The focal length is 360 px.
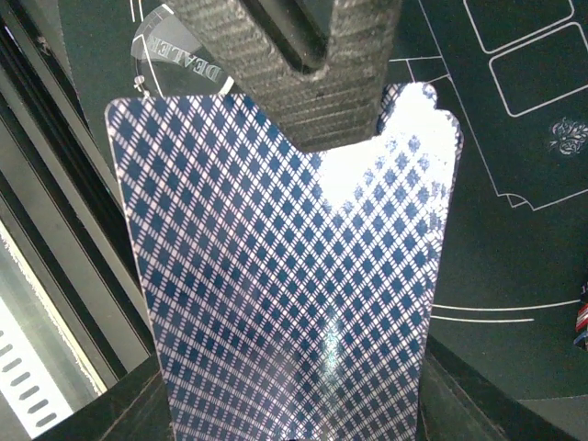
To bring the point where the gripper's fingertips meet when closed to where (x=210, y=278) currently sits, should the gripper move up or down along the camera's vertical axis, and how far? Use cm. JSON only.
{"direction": "up", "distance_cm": 2.2}

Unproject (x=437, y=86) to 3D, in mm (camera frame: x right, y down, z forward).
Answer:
(79, -72, 191)

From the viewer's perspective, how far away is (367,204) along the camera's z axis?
0.217 feet

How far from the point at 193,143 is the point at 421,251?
0.046 meters

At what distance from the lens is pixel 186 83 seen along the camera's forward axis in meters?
0.204

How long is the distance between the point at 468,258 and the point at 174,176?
181 mm

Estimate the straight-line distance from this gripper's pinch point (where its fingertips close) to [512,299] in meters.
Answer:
0.155

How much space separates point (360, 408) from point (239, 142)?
0.062 m

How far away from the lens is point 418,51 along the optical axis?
0.624 feet

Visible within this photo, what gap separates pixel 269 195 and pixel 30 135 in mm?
233

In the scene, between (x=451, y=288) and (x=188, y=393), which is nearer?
(x=188, y=393)

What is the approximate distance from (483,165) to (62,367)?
28.8cm

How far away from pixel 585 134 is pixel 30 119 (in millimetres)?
320

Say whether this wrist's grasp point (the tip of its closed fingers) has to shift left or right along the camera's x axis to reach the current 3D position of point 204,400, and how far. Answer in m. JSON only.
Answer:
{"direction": "left", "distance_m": 0.021}

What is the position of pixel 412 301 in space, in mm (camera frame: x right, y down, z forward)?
(24, 16, 71)

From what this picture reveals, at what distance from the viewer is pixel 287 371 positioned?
0.250ft

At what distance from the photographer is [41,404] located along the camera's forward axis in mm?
240

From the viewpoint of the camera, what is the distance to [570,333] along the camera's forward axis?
0.193 m

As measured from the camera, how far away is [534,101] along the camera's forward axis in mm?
185

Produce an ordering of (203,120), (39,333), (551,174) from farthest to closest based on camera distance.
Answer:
(39,333) → (551,174) → (203,120)

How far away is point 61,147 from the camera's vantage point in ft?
0.752

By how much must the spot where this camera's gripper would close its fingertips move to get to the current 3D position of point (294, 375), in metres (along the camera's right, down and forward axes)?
(-0.002, 0.000, -0.019)

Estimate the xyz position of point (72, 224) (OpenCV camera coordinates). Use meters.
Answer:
(-0.140, 0.002, 0.228)

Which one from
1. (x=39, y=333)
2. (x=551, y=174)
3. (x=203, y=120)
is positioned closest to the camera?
(x=203, y=120)

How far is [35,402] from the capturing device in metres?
0.241

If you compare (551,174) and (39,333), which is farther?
(39,333)

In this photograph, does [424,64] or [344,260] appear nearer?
[344,260]
